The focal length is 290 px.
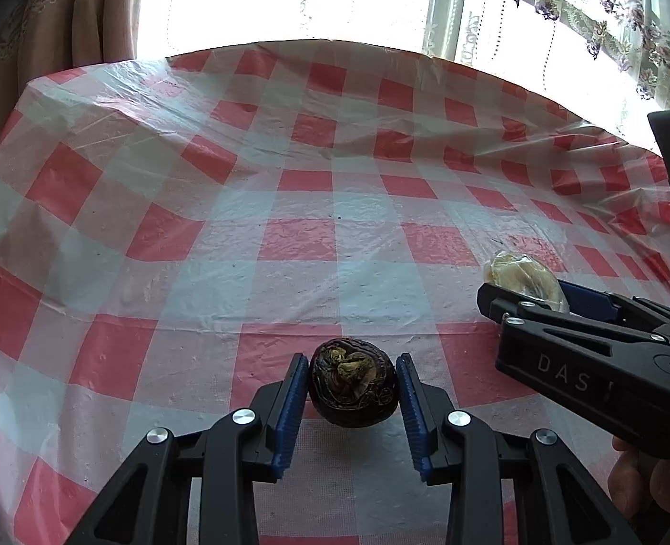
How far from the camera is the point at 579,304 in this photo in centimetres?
13.8

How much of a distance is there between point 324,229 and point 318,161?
0.501 ft

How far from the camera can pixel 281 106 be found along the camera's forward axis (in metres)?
0.362

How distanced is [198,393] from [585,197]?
61.0 centimetres

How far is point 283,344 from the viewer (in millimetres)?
153

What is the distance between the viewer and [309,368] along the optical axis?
11.4cm

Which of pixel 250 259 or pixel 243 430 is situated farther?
pixel 250 259

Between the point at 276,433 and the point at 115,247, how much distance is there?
0.207 m

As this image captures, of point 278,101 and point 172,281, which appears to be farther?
point 278,101

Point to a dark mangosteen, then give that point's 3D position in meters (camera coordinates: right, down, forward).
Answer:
(353,388), at (0.007, 0.043, 0.103)

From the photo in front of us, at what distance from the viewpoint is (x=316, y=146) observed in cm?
35.9

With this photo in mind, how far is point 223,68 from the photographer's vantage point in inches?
13.51

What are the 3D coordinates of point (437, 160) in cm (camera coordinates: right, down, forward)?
(15.0, -16.9, 39.7)

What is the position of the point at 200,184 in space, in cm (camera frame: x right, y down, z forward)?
(-13.0, -8.6, 25.6)

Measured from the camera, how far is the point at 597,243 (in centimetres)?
28.5

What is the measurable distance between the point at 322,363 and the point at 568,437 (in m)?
0.148

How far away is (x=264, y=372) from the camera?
13.9 centimetres
